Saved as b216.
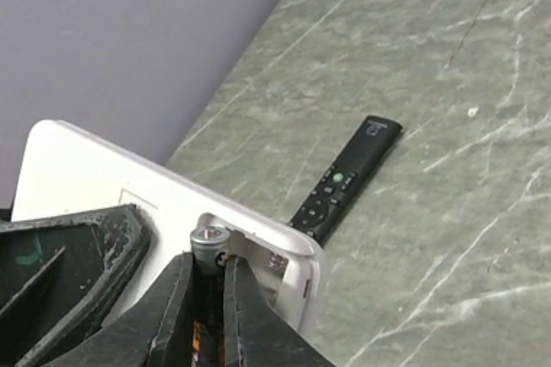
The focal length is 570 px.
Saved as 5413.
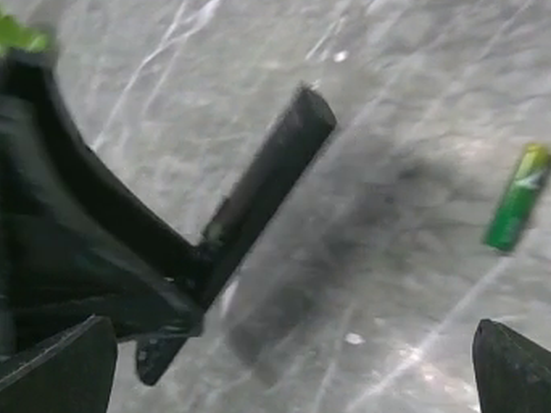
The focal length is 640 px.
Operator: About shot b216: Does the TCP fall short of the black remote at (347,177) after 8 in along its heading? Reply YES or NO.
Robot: YES.
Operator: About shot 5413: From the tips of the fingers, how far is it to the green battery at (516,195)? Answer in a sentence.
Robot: The straight-line distance between the gripper tips and the green battery at (516,195) is 5.2 in.
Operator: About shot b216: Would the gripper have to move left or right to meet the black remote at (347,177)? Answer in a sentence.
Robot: The side of the gripper that the black remote at (347,177) is on is the right.
